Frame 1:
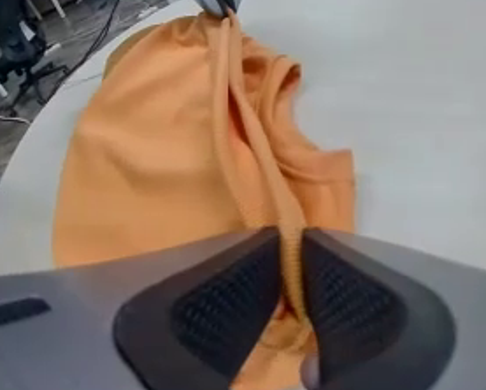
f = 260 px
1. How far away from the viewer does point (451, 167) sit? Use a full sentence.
The depth of point (451, 167) is 18.1 centimetres.
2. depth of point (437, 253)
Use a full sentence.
The estimated depth of point (437, 253) from the camera is 16.3 centimetres.
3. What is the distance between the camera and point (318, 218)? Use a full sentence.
In camera coordinates, point (318, 218) has a depth of 18.0 centimetres.
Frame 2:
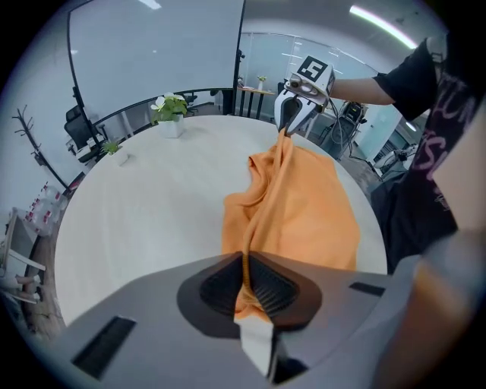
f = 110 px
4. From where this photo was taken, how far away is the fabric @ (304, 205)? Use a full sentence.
Looking through the camera, the fabric @ (304, 205) is about 19.6 centimetres away.
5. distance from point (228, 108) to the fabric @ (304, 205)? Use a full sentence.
The segment joining point (228, 108) and the fabric @ (304, 205) has a length of 316.5 centimetres.
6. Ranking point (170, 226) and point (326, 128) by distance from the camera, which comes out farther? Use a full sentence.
As for point (170, 226) and point (326, 128), the farther away is point (326, 128).
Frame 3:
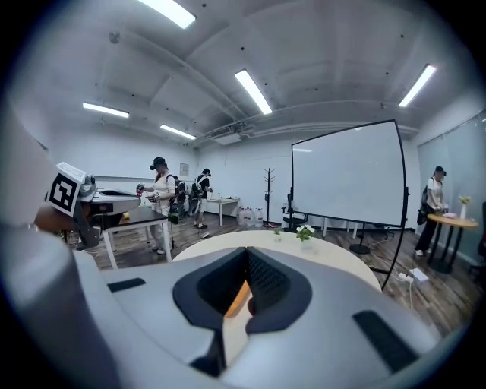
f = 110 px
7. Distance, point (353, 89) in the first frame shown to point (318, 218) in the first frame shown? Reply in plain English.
Straight-line distance, point (353, 89) in the first frame shown to point (318, 218) in the first frame shown: 15.7 centimetres.
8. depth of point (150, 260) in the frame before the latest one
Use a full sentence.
Measured from the camera, point (150, 260) in the frame before the latest one is 13.7 centimetres away.
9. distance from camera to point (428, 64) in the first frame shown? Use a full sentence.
The distance between the lens and point (428, 64) in the first frame shown is 23.1 centimetres.
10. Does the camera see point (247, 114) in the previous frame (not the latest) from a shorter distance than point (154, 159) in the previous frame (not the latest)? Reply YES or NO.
NO
